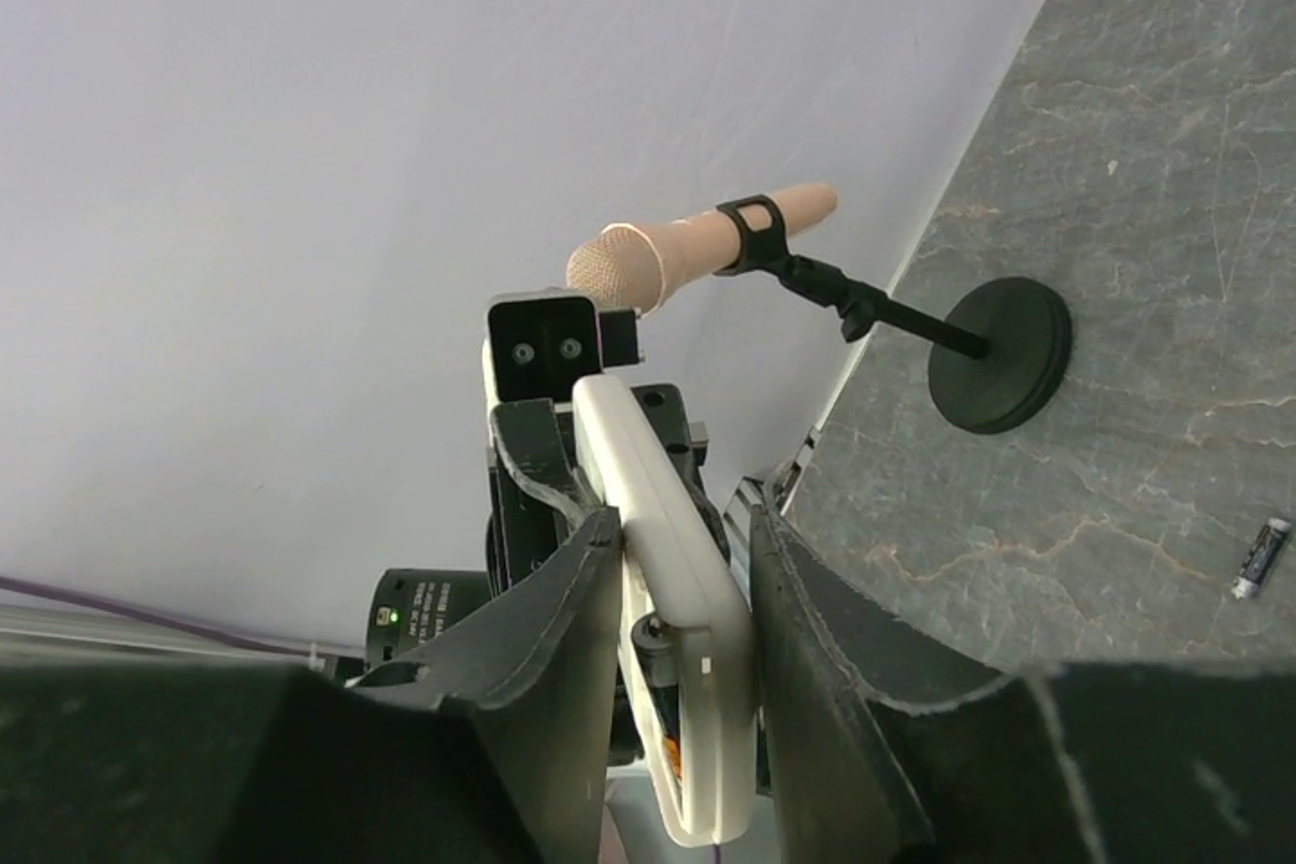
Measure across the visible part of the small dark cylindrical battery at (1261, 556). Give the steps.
Physical size ≈ 4.4 cm
Edges: (1239, 598), (1282, 519)
Size in the image = √((1282 − 1239)² + (598 − 519)²) = 90 px
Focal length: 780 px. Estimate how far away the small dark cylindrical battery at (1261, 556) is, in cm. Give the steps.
Distance from the camera = focal length × physical size ÷ size in the image = 780 × 4.4 ÷ 90 = 38.1 cm
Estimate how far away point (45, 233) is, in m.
0.532
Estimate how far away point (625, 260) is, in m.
0.386
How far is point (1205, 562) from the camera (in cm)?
40.5
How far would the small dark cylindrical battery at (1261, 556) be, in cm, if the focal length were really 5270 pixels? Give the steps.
Distance from the camera = focal length × physical size ÷ size in the image = 5270 × 4.4 ÷ 90 = 257.6 cm
